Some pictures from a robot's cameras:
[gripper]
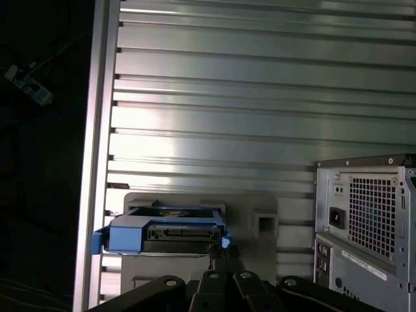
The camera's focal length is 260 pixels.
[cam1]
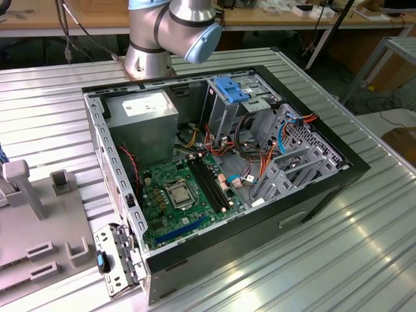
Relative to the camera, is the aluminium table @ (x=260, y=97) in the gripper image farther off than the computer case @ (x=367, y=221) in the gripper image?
Yes
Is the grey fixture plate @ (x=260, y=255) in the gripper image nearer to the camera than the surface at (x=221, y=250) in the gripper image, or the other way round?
The surface at (x=221, y=250) in the gripper image
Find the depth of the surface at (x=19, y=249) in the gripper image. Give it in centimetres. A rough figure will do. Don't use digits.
One hundred fifteen centimetres
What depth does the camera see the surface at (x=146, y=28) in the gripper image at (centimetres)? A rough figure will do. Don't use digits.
Thirty-eight centimetres
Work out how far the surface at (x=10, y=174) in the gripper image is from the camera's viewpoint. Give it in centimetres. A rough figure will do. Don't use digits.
One hundred fifteen centimetres
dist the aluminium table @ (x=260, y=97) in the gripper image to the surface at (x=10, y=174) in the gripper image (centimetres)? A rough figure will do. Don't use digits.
One hundred twenty-five centimetres
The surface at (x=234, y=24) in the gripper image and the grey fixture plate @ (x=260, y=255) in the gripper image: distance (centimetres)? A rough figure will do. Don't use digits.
Thirty-four centimetres
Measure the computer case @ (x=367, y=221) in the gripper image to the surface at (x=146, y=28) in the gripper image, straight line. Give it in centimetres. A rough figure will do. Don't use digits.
Thirty-nine centimetres
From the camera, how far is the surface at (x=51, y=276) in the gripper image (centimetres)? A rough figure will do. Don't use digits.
One hundred sixteen centimetres
